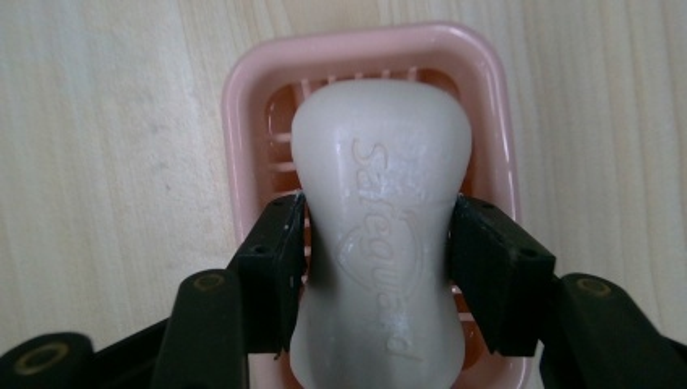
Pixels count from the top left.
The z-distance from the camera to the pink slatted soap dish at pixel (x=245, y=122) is 10.0cm.
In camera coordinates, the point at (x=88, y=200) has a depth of 13.4cm.
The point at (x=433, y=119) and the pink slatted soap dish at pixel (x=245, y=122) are 5.3cm apart.
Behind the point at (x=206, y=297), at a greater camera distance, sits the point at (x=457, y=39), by 3.7cm.
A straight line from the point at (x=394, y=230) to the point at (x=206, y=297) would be 4.0cm long.
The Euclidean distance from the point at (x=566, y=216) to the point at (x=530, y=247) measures 8.4cm.
